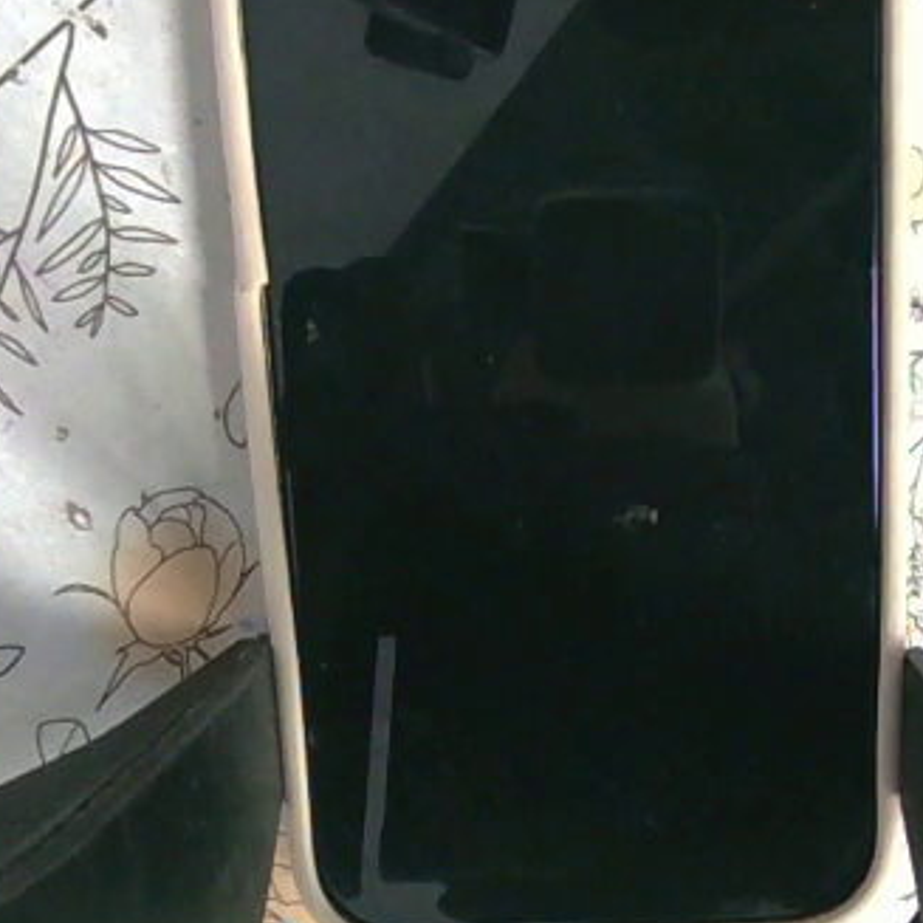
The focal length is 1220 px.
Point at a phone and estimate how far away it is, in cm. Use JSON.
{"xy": [574, 371], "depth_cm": 13.2}
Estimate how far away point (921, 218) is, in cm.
20.7
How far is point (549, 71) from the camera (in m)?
0.125
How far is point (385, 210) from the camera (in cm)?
12.7
